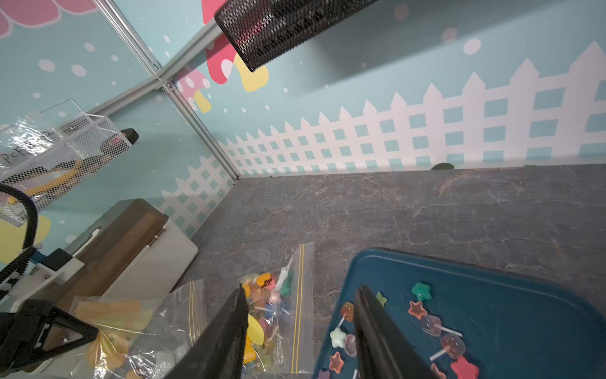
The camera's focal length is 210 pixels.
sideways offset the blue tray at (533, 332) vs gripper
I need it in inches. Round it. My estimate is 10 in to the right.
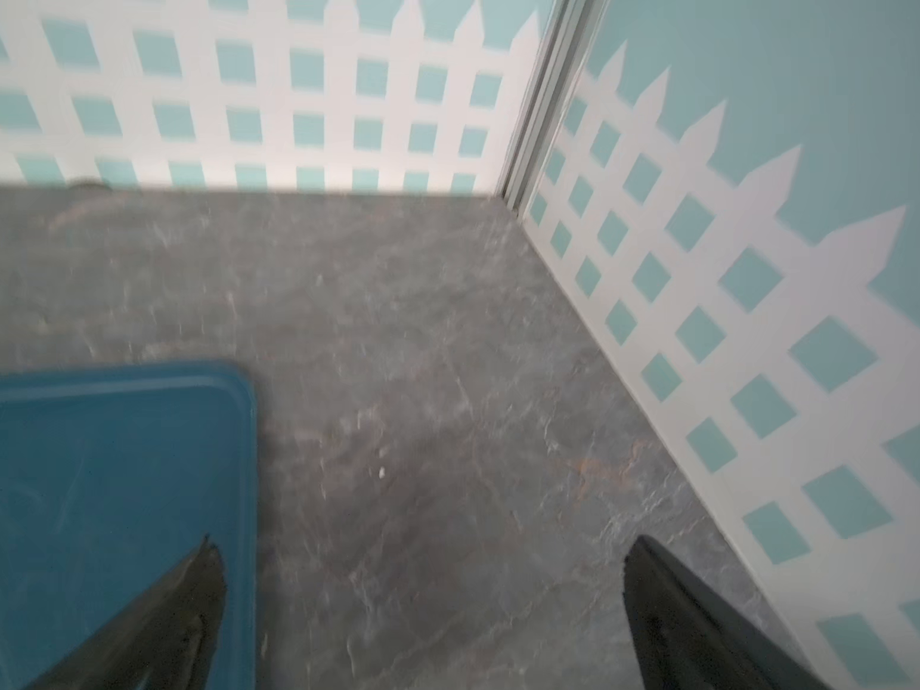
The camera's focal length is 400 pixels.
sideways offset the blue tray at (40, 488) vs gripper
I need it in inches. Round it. My estimate is 7 in to the left.
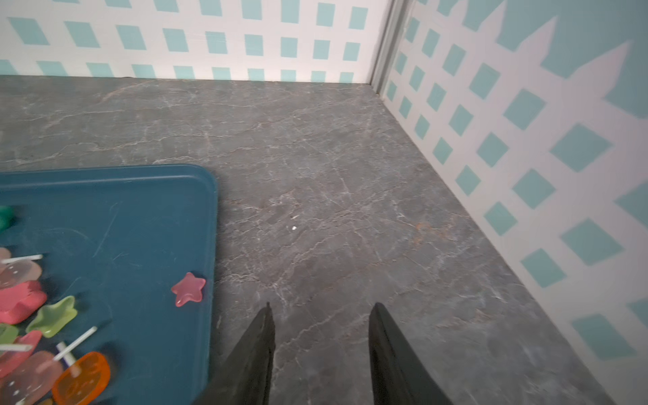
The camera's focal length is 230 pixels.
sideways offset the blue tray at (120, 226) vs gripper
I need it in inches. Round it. My estimate is 7 in to the left.
